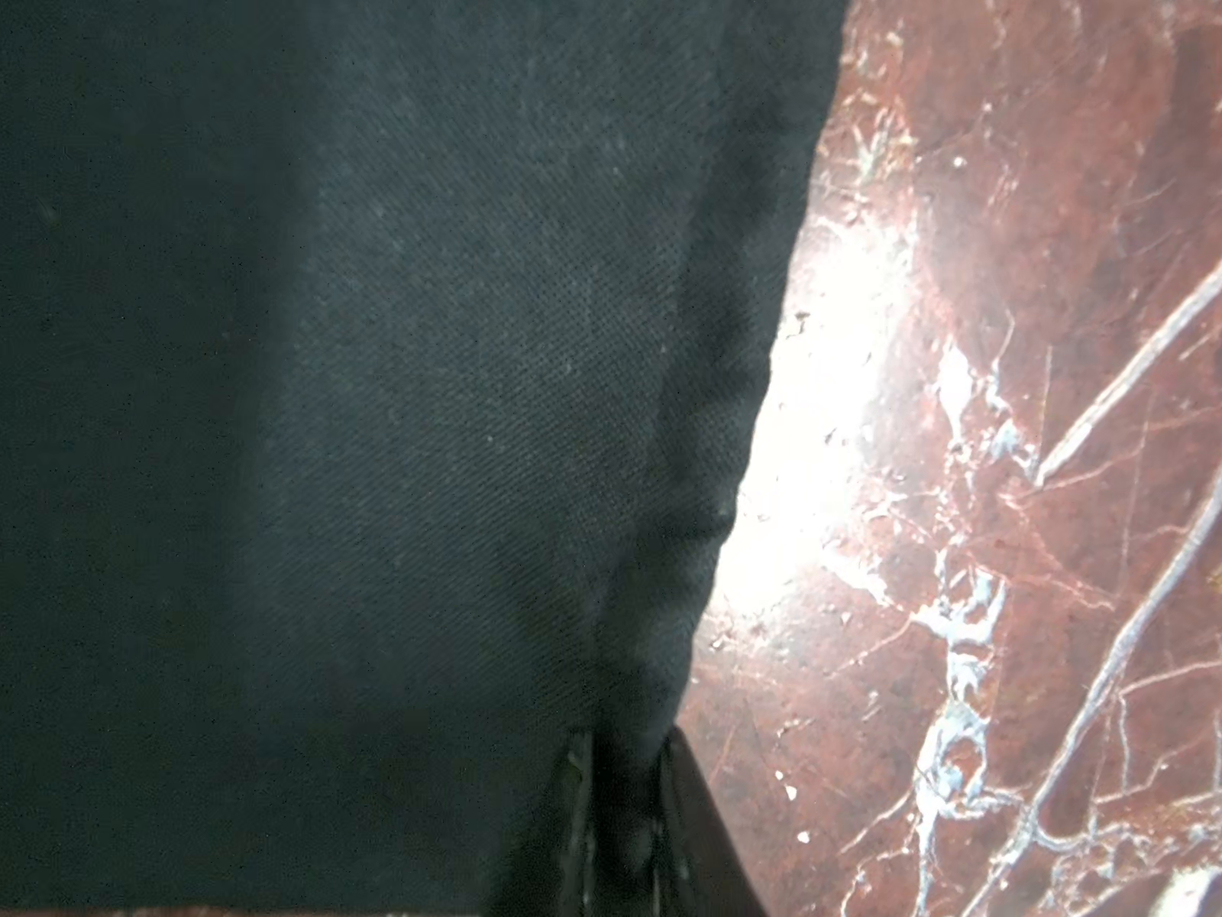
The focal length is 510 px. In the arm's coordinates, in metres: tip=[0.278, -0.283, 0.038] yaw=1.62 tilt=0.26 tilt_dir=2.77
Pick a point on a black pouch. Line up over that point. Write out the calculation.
Black pouch: at (365, 398)
Spot straight below the gripper: (622, 747)
Offset right in the picture ≈ -0.044 m
Offset up in the picture ≈ 0.059 m
Picture right, in the arm's axes = (cos(yaw), sin(yaw)) = (cos(1.62), sin(1.62)) = (-0.049, 0.999)
Picture up, in the arm's axes = (-sin(yaw), cos(yaw)) = (-0.999, -0.049)
Move = offset right × picture right + offset up × picture up = -0.044 × (-0.049, 0.999) + 0.059 × (-0.999, -0.049) = (-0.057, -0.047) m
Target = tip + move = (0.278, -0.283) + (-0.057, -0.047) = (0.221, -0.330) m
Distance to move = √((-0.057)² + (-0.047)²) = 0.074 m
Lined up already (within 0.02 m)? 0.074 ≥ 0.02, so no
